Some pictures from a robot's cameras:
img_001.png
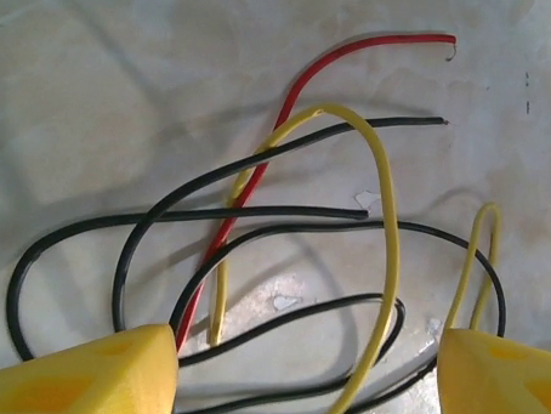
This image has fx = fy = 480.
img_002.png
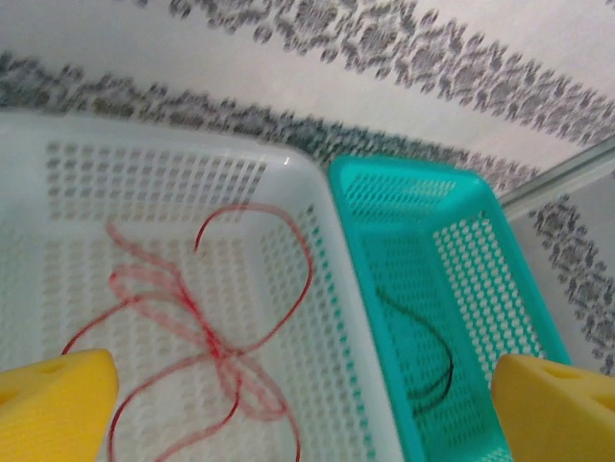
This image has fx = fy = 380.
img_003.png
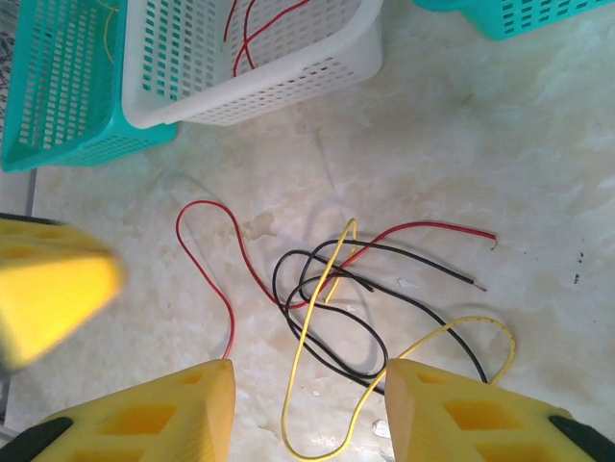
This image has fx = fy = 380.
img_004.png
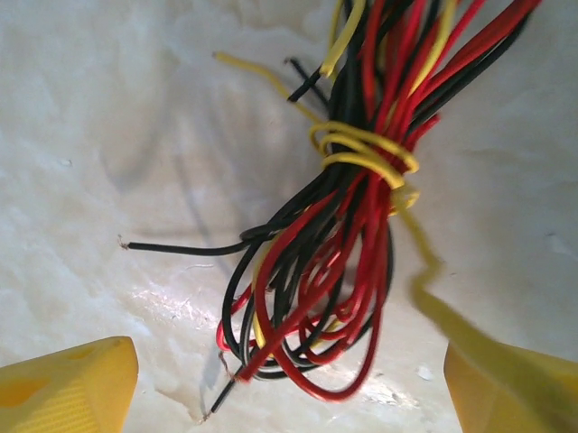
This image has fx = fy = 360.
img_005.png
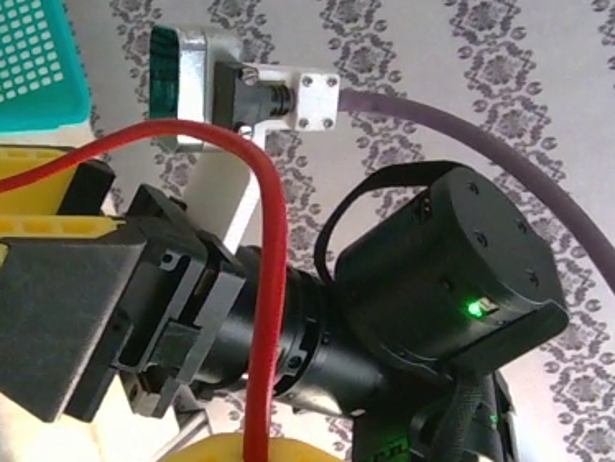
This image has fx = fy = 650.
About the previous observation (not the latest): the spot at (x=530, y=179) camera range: 0.148 m
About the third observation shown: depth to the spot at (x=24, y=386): 0.592 m
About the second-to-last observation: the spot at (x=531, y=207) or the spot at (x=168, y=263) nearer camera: the spot at (x=531, y=207)
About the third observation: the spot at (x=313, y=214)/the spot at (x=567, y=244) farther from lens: the spot at (x=313, y=214)
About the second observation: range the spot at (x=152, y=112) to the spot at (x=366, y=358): 0.269 m
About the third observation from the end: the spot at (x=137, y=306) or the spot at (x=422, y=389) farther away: the spot at (x=137, y=306)
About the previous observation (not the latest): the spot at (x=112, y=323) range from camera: 0.177 m
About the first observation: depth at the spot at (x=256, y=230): 0.167 m
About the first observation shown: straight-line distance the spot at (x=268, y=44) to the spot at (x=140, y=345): 0.112 m
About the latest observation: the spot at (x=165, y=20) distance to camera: 0.821 m
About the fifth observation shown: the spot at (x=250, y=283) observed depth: 0.240 m
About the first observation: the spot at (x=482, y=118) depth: 0.219 m
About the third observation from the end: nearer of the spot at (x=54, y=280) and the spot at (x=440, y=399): the spot at (x=440, y=399)
